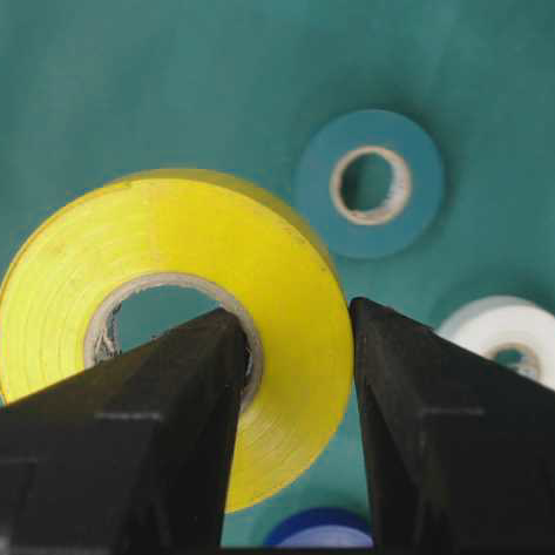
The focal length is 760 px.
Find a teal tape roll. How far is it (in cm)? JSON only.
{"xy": [378, 231], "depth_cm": 36.1}
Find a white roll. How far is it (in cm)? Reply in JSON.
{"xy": [495, 325], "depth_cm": 38.3}
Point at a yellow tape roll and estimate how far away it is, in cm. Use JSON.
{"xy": [157, 228], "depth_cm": 13.3}
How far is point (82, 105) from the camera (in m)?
0.342
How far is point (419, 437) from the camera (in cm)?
9.4
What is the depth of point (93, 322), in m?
0.142
